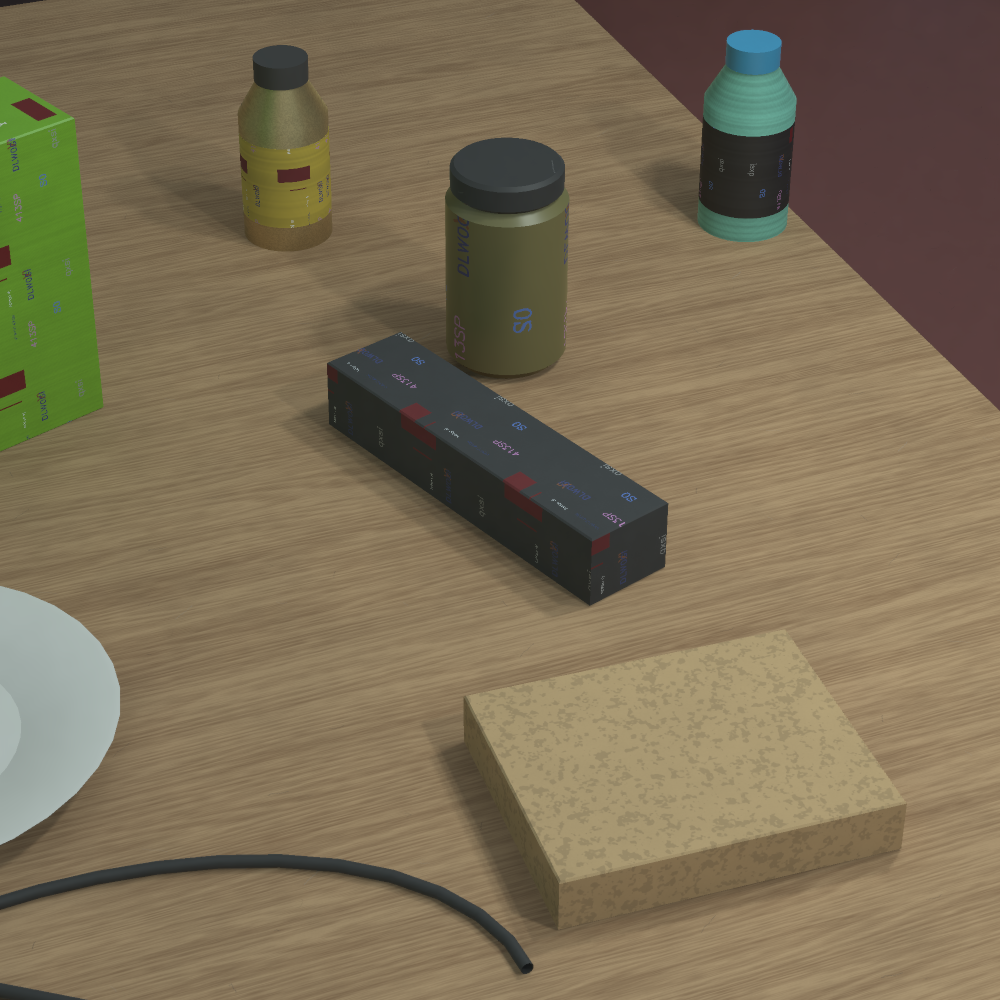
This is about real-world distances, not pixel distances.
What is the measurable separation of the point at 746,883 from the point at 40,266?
1.533 feet

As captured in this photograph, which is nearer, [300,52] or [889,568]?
[889,568]

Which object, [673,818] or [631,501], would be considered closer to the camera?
[673,818]

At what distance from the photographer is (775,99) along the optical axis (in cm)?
139.5

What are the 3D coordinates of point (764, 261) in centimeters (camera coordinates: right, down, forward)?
(14.7, -13.3, 141.8)

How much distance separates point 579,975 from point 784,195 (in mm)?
598

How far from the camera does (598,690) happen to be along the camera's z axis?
106.6 cm

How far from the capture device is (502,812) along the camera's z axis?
103.6 cm

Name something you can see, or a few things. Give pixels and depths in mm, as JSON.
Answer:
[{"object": "jar", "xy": [506, 257], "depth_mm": 1268}]

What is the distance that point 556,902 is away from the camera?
0.980m

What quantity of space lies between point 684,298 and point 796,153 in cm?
176.5

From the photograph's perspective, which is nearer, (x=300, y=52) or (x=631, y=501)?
(x=631, y=501)

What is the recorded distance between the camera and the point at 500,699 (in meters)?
1.061

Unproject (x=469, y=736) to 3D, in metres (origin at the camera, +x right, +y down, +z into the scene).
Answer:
(-0.013, 0.099, 1.067)

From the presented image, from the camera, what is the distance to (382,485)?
1236mm

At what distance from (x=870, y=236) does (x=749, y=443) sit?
5.622ft

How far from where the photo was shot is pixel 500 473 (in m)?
1.178

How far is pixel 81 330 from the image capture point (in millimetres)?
1259
